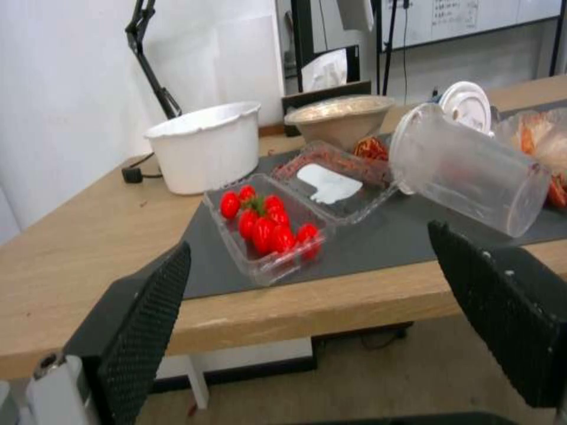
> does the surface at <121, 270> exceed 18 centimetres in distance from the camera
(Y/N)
Y
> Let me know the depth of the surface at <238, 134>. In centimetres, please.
49.4 centimetres
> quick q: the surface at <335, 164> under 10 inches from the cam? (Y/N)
N
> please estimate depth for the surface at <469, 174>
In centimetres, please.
27.7 centimetres
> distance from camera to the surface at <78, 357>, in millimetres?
65 millimetres
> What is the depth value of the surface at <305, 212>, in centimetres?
32.3 centimetres
